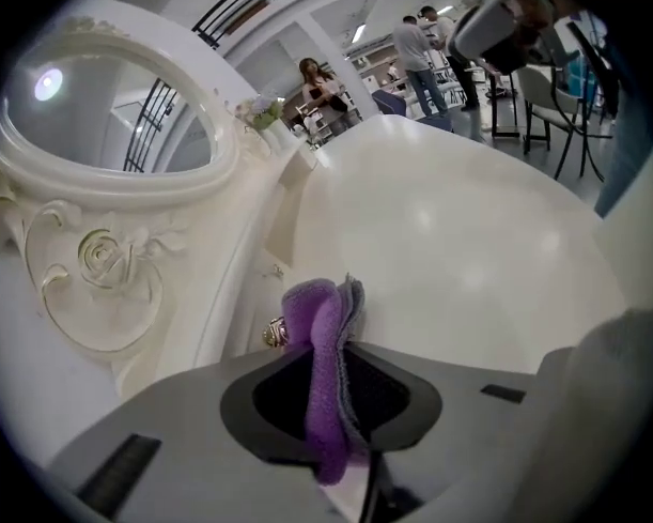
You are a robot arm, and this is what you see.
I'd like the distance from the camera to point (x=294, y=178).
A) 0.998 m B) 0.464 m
B
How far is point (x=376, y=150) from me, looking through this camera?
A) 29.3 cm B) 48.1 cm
A
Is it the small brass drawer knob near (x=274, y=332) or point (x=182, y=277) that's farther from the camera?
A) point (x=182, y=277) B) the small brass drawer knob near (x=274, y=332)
A
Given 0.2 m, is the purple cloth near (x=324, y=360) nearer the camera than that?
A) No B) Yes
B
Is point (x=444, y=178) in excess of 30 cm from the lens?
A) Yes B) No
B
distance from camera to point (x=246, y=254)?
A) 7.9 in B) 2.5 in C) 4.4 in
C
